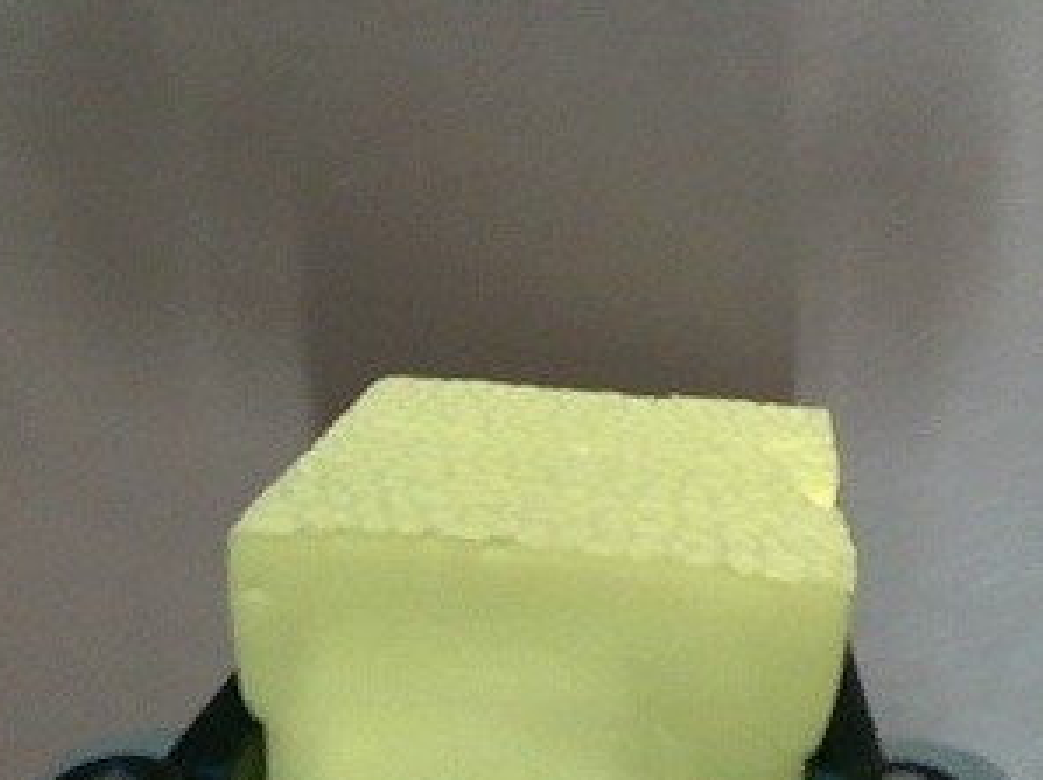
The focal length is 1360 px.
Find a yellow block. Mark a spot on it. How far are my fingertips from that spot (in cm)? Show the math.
Where the fingertips would meet: at (559, 716), depth: about 16.4 cm
Yellow block: at (544, 624), depth: about 11.8 cm
Ahead = object depth - fingertip depth = 11.8 - 16.4 = -4.6 cm
Right of the fingertips: about 0.2 cm
Down from the fingertips: about -2.6 cm
Total distance = sqrt(ahead^2 + right^2 + down^2) = sqrt((-4.6)^2 + 0.2^2 + (-2.6)^2) = 5.3 cm
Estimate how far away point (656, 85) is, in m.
0.19
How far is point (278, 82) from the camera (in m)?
0.20
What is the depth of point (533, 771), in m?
0.12
